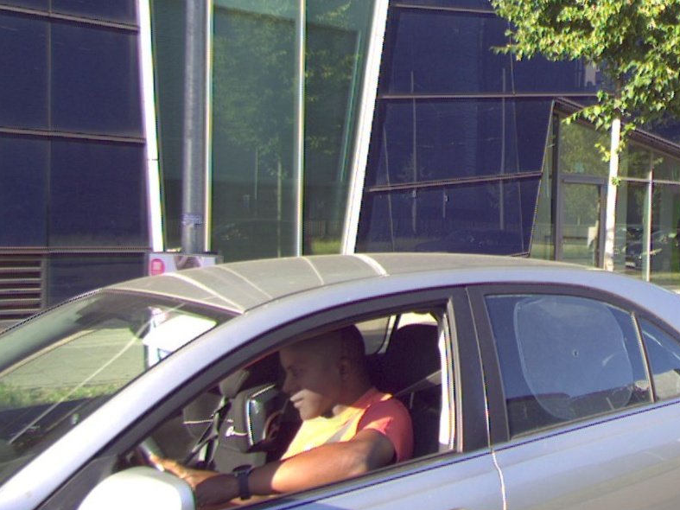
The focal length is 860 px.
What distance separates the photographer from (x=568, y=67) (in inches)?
598

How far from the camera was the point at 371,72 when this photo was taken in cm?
1309

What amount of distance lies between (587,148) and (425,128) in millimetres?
11400

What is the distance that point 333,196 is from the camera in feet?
42.1

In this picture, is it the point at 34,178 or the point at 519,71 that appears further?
the point at 519,71

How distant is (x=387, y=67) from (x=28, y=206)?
5360 millimetres

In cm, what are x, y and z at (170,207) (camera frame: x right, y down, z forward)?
(-213, -60, 1183)

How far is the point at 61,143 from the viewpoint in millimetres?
11098

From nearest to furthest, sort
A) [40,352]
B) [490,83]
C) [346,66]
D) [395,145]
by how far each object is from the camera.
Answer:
[40,352]
[395,145]
[490,83]
[346,66]

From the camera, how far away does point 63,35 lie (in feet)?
36.3

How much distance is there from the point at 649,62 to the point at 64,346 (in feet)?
24.3

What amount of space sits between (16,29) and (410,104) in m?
5.48

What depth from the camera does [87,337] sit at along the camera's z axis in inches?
114

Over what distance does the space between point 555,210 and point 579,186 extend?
2.94m

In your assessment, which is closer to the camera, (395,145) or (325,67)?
(395,145)

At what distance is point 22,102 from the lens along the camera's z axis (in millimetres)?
10839

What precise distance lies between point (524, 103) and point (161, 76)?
20.4 ft

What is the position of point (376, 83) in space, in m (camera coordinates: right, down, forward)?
(0.59, -2.52, 13.14)

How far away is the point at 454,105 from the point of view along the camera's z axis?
1388cm

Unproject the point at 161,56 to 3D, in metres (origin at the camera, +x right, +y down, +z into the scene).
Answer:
(-2.22, -2.47, 11.66)

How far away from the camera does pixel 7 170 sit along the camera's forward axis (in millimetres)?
10836

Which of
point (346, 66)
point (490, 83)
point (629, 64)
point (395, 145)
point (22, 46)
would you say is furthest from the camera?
point (346, 66)

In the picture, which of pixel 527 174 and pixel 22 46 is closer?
pixel 22 46
